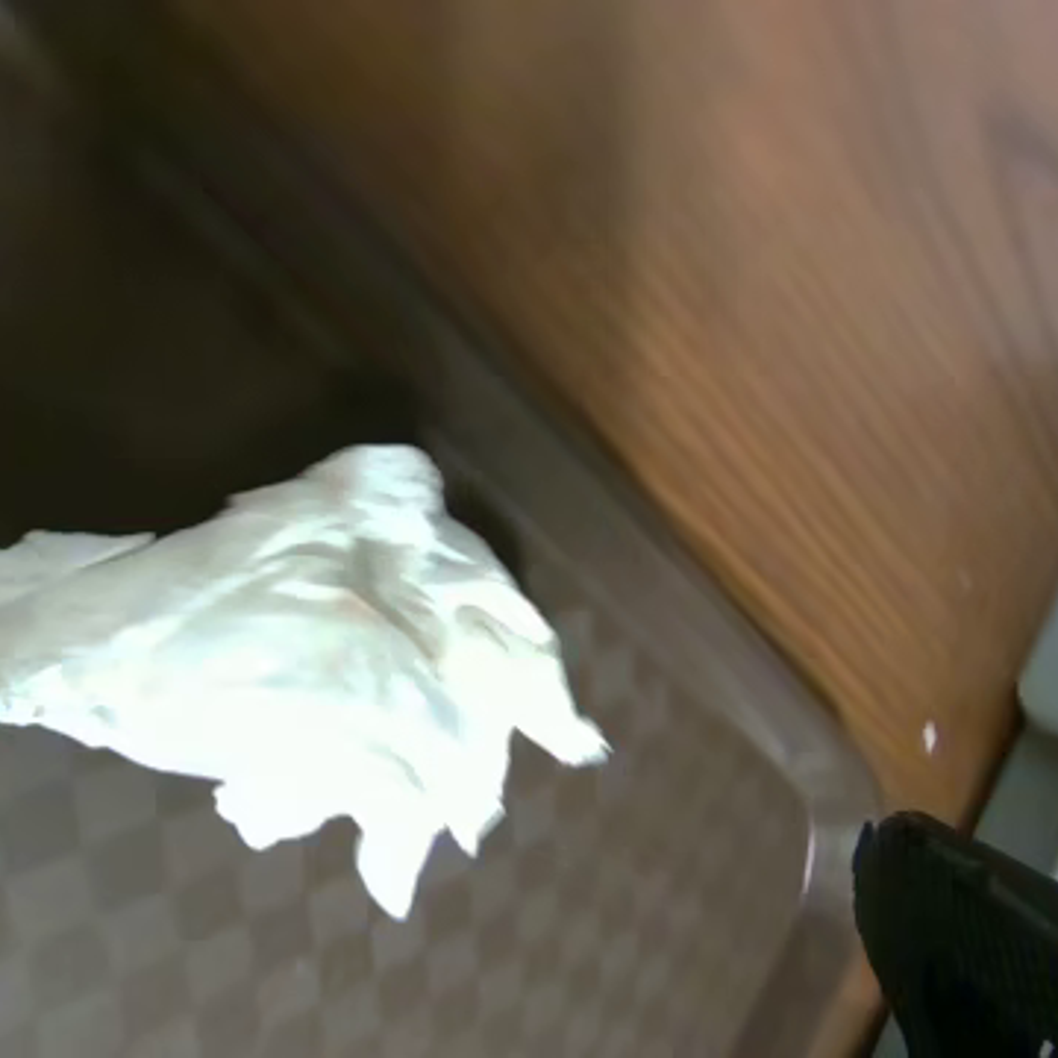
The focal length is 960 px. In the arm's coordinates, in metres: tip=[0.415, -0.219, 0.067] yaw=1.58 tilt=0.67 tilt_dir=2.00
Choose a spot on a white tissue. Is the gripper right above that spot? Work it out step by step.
White tissue: pixel (304, 650)
Going straight down, the gripper lands at: (197, 719)
Offset right in the picture: about 0.016 m
Offset up in the picture: about 0.007 m
Picture right, in the arm's axes = (cos(yaw), sin(yaw)) = (cos(1.58), sin(1.58)) = (-0.009, 1.000)
Picture up, in the arm's axes = (-sin(yaw), cos(yaw)) = (-1.000, -0.009)
Move = offset right * picture right + offset up * picture up = 0.016 * (-0.009, 1.000) + 0.007 * (-1.000, -0.009) = (-0.007, 0.016) m
Goal = tip + move = (0.415, -0.219) + (-0.007, 0.016) = (0.408, -0.203) m
Length of the move = sqrt((-0.007)^2 + 0.016^2) = 0.017 m
Lined up (within 0.02 m)? 0.017 < 0.02, so yes
